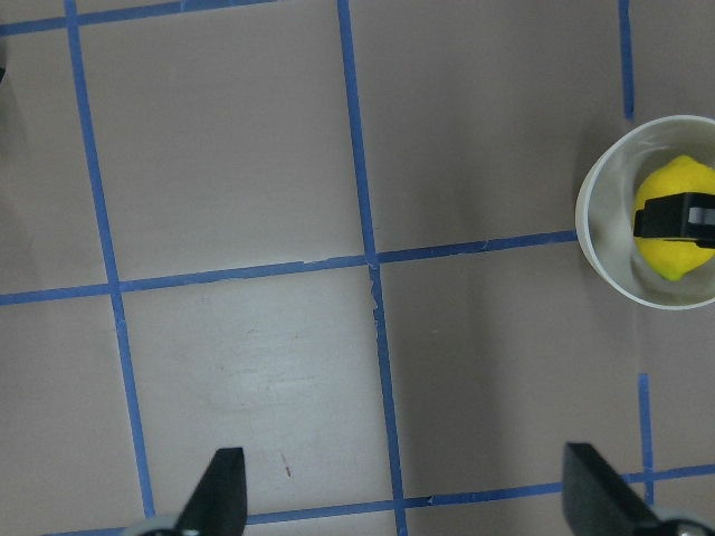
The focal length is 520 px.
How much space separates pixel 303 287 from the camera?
479mm

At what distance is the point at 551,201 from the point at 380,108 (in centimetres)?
17.6

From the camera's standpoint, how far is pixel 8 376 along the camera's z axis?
48.9cm

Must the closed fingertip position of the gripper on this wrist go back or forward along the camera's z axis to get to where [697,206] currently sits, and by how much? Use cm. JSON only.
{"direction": "forward", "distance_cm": 18.6}

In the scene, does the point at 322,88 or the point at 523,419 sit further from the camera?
the point at 523,419

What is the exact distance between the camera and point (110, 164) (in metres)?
0.47

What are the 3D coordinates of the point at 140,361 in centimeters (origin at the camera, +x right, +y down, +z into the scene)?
(-21.0, 8.9, 48.7)

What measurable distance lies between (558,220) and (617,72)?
0.461ft

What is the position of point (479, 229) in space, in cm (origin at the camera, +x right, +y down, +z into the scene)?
(10.8, -3.4, 47.4)

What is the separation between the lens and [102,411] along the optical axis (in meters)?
0.49

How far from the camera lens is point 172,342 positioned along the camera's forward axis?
1.592 ft

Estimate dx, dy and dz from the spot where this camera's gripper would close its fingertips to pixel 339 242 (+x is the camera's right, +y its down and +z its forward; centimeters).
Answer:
(-3.3, -8.1, 31.5)

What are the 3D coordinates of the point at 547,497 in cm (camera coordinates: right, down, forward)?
(18.0, 22.3, 50.0)

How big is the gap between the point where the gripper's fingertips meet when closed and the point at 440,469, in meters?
0.37

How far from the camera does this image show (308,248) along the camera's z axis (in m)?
0.48

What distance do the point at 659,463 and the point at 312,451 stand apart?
1.099 feet

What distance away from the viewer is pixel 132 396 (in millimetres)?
491

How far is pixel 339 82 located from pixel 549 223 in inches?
9.03

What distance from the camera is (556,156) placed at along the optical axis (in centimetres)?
46.7

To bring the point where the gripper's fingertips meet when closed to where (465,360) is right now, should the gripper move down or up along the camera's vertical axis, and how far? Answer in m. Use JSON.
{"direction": "down", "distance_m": 0.029}

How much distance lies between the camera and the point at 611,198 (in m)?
0.47

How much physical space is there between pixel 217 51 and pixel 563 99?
31.1cm

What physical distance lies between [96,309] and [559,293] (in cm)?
43.1

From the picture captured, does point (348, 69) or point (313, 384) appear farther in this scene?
point (313, 384)
